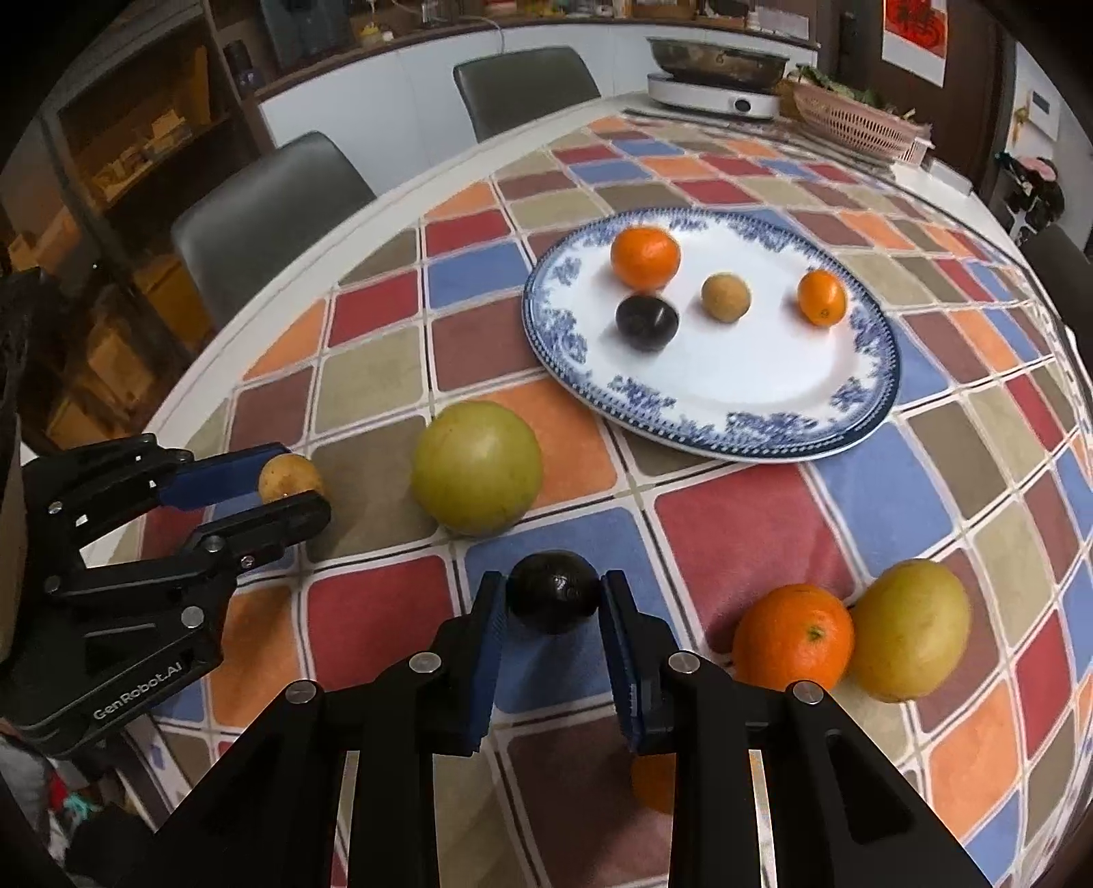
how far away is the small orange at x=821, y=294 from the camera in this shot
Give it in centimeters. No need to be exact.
18 cm
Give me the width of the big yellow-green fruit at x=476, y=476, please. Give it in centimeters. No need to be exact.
5 cm
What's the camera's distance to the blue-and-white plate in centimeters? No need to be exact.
18 cm
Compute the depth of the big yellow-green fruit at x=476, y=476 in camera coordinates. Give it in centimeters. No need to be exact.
14 cm
